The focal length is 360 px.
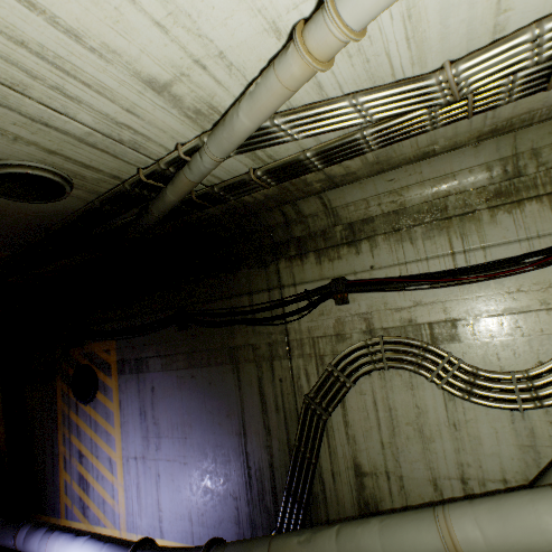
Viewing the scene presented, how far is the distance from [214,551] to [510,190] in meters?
5.84

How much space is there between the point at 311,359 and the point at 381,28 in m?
4.13

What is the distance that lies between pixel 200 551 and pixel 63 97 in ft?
17.5

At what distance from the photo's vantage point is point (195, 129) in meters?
3.19

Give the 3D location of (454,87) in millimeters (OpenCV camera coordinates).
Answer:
(1399, -1486, 2917)

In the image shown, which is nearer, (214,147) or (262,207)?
(214,147)

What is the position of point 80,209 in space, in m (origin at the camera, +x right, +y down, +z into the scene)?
(-2.44, -0.82, 4.34)

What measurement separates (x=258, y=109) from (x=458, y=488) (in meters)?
4.77

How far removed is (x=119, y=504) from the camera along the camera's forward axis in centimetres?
684

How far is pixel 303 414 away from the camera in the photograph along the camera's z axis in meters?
5.26

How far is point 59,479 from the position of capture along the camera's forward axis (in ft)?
25.3

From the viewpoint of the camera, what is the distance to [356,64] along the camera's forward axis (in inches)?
107

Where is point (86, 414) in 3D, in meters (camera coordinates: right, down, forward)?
(-4.08, 2.99, 7.49)

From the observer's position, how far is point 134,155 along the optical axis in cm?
345

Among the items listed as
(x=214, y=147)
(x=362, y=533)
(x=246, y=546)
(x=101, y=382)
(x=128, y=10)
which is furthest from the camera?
(x=101, y=382)

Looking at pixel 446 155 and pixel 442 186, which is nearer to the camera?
pixel 446 155

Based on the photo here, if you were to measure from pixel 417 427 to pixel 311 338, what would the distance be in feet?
5.81

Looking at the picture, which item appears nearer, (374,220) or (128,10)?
(128,10)

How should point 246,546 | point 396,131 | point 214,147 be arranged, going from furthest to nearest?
1. point 246,546
2. point 396,131
3. point 214,147

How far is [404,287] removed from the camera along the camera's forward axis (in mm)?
4816

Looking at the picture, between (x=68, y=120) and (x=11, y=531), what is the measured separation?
772cm

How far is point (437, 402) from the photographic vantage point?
180 inches

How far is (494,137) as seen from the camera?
4202mm
